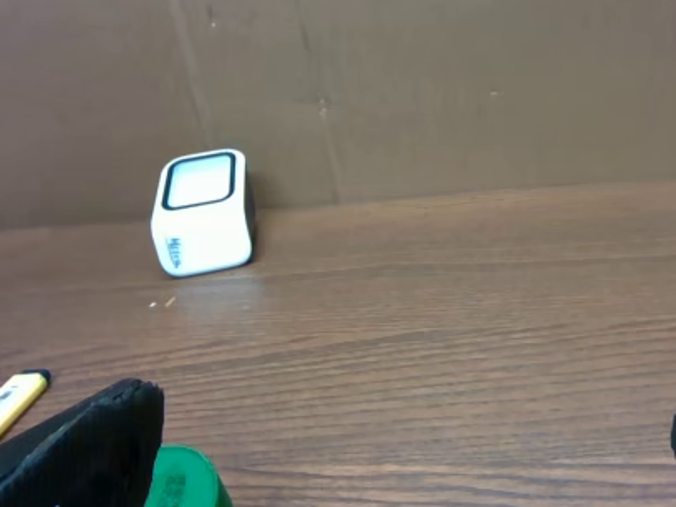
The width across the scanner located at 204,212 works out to nine centimetres.
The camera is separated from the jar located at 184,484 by twenty-one centimetres.
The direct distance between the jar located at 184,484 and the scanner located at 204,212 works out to thirty-four centimetres.
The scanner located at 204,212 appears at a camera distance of fifty-one centimetres.
